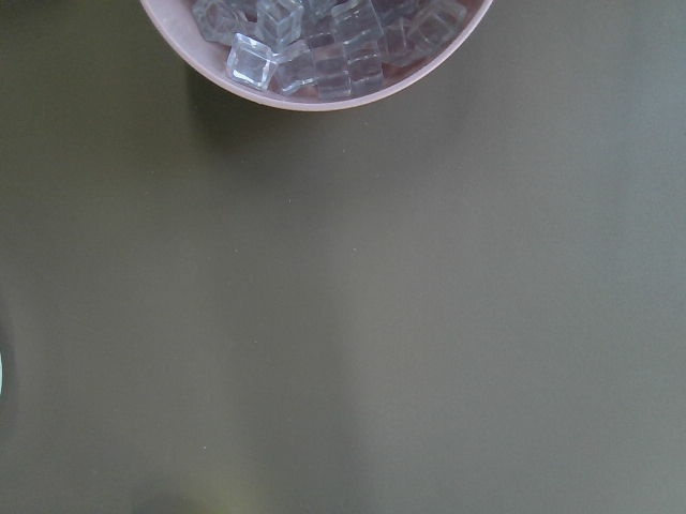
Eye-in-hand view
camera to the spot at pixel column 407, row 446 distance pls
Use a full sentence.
The estimated depth of the spot at pixel column 407, row 446 from the camera is 14.6 inches.
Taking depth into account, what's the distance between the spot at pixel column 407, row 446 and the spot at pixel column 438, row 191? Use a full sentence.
Taking depth into account, the spot at pixel column 407, row 446 and the spot at pixel column 438, row 191 are 7.5 inches apart.
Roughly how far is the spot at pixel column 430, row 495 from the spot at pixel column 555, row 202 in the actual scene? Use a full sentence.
distance from the spot at pixel column 430, row 495 to the spot at pixel column 555, row 202 is roughly 9.2 inches
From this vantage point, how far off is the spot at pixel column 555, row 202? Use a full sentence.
Seen from the camera, the spot at pixel column 555, row 202 lies at a depth of 13.4 inches.
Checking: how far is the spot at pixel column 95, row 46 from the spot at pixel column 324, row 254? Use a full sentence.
The distance from the spot at pixel column 95, row 46 to the spot at pixel column 324, row 254 is 8.6 inches.
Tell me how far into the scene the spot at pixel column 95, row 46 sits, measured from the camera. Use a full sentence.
The spot at pixel column 95, row 46 has a depth from the camera of 13.8 inches.
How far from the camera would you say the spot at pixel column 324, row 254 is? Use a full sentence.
The camera is separated from the spot at pixel column 324, row 254 by 14.1 inches.
